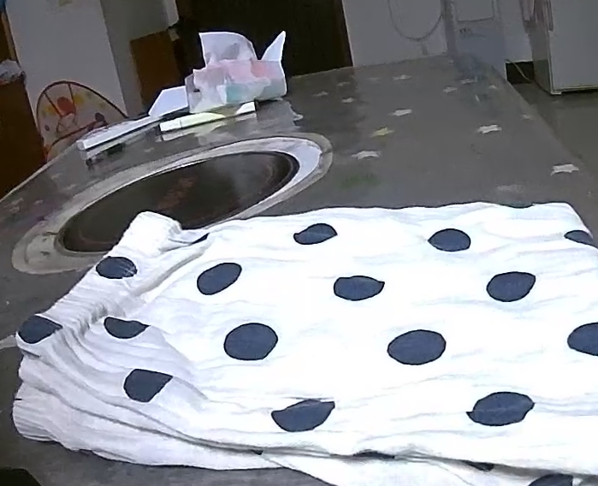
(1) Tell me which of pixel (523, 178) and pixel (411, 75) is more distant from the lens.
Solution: Pixel (411, 75)
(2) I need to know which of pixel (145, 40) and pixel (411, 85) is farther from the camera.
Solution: Pixel (145, 40)
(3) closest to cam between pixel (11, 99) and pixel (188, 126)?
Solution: Pixel (188, 126)
